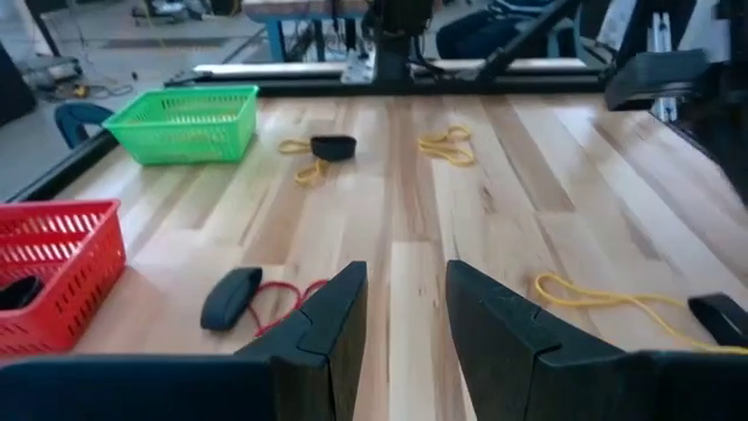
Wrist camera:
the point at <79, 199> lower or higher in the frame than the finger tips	higher
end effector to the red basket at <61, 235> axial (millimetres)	183
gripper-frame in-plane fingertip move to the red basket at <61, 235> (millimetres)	268 to the left; 66 down
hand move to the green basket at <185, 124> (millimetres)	221 to the left; 6 up; 324 forward
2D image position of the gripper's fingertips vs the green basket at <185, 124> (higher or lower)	lower
